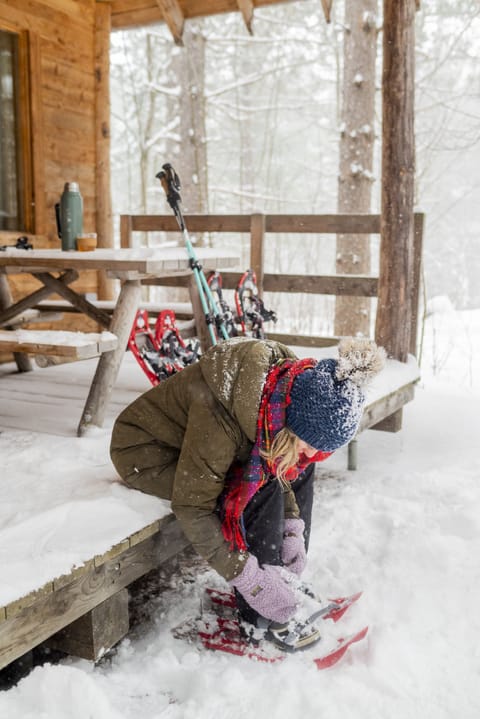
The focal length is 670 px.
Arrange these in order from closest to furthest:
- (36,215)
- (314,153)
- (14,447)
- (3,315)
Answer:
(14,447), (3,315), (36,215), (314,153)

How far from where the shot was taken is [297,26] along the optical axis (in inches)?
448

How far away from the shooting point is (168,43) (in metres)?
12.7

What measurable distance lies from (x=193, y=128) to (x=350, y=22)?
346 centimetres

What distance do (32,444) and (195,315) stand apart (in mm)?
1716

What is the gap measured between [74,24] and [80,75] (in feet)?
1.54

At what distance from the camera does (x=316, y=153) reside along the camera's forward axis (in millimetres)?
20266

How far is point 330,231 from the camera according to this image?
5926mm

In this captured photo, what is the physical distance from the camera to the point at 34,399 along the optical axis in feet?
14.7

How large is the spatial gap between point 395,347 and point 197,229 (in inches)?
105

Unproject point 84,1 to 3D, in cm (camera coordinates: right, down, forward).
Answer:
(-157, -362, 672)

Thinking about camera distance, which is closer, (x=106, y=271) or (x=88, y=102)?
(x=106, y=271)

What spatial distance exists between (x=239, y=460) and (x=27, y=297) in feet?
9.38

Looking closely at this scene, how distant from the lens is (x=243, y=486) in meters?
2.31

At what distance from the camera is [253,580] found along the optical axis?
2320mm

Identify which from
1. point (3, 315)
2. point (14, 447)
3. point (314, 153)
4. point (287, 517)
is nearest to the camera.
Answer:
point (287, 517)

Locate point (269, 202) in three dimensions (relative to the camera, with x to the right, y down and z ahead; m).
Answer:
(0.80, -4.26, 18.05)

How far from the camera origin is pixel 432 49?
14883 millimetres

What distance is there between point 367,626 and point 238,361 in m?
1.17

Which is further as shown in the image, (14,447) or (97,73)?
(97,73)

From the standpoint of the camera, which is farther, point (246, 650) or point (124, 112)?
point (124, 112)

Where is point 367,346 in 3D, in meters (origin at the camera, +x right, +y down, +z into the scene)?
(0.40, -0.04, 2.06)

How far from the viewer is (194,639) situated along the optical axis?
2.56 metres
